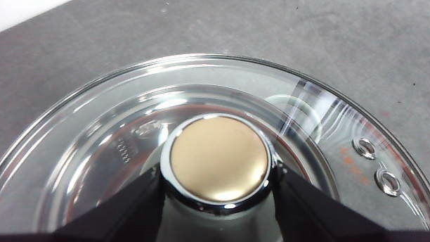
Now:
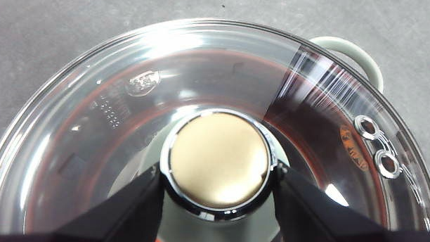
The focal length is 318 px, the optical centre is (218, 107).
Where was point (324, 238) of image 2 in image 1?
on the gripper
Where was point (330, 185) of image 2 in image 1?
hidden
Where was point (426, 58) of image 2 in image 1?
[377, 107]
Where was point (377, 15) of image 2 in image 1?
[337, 73]
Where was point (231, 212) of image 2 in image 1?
moved
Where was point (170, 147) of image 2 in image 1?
moved
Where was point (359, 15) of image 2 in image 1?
[322, 73]
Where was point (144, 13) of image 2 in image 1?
hidden
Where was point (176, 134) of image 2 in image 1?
moved
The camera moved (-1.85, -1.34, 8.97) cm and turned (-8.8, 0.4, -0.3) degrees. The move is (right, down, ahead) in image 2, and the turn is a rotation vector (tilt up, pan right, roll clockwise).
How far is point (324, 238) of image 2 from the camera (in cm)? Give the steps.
In image 1: it moves with the camera, so can't triangulate
Depth ≈ 8.1 cm
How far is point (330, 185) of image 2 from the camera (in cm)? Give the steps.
In image 1: hidden, so can't triangulate
Depth ≈ 22.0 cm
